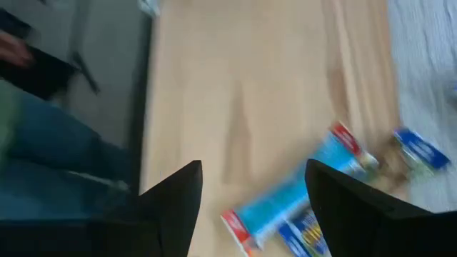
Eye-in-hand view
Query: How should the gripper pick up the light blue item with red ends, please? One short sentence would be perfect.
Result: Grip it gently across its narrow width so the item isn't crushed.
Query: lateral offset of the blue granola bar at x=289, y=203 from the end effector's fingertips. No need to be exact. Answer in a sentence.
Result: Lining my fingers up with the blue granola bar at x=289, y=203 takes a sideways move of 0.04 meters right.
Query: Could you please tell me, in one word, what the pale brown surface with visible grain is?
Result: Table
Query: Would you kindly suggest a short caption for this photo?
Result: Gripper reaching for colourful packets
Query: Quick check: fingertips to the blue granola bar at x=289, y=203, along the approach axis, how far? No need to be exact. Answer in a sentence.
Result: Counting only the direction the gripper points, the blue granola bar at x=289, y=203 is ahead of the jaw tips by 0.06 meters.
